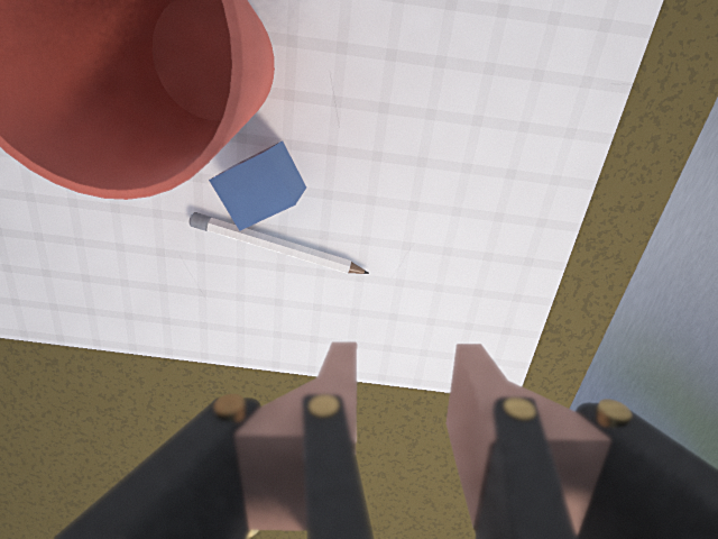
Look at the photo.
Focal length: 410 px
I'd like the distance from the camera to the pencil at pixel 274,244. 23.6 cm
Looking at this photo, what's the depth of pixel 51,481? 34.1 cm
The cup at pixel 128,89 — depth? 18.3 cm
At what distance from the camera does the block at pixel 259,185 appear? 19.3 cm
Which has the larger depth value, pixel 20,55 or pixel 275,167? pixel 275,167
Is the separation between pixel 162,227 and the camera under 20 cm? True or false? false
